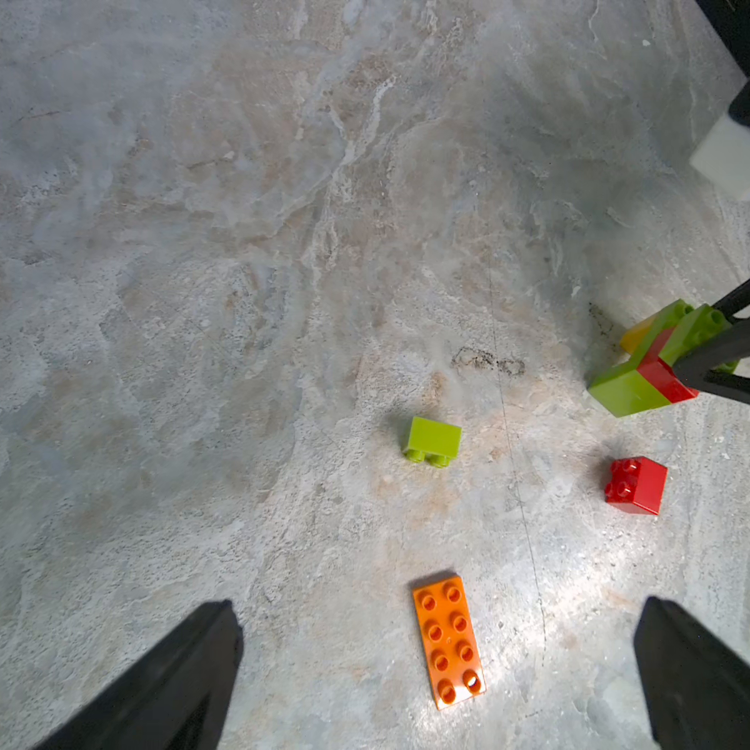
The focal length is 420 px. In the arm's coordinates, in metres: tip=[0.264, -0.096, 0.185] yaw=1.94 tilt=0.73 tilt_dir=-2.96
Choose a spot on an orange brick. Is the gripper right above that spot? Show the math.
Orange brick: pixel (444, 618)
Where the gripper would land: (388, 540)
Gap right in the image ≈ 0.035 m
Gap up in the image ≈ -0.043 m
Image right, in the arm's axes = (cos(yaw), sin(yaw)) = (cos(1.94), sin(1.94)) = (-0.361, 0.933)
Image up, in the arm's axes = (-sin(yaw), cos(yaw)) = (-0.933, -0.361)
Move = gap right × image right + gap up × image up = 0.035 × (-0.361, 0.933) + (-0.043) × (-0.933, -0.361) = (0.027, 0.048) m
Target = tip + move = (0.264, -0.096) + (0.027, 0.048) = (0.291, -0.048) m
Distance to move = √(0.027² + 0.048²) = 0.055 m
Lined up (within 0.02 m)? 0.055 ≥ 0.02, so no
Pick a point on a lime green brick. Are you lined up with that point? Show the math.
Lime green brick: pixel (432, 444)
Where the gripper would land: (388, 540)
Gap right in the image ≈ 0.024 m
Gap up in the image ≈ 0.055 m
Image right, in the arm's axes = (cos(yaw), sin(yaw)) = (cos(1.94), sin(1.94)) = (-0.361, 0.933)
Image up, in the arm's axes = (-sin(yaw), cos(yaw)) = (-0.933, -0.361)
Move = gap right × image right + gap up × image up = 0.024 × (-0.361, 0.933) + 0.055 × (-0.933, -0.361) = (-0.060, 0.003) m
Target = tip + move = (0.264, -0.096) + (-0.060, 0.003) = (0.204, -0.093) m
Distance to move = √((-0.060)² + 0.003²) = 0.060 m
Lined up (within 0.02 m)? 0.060 ≥ 0.02, so no
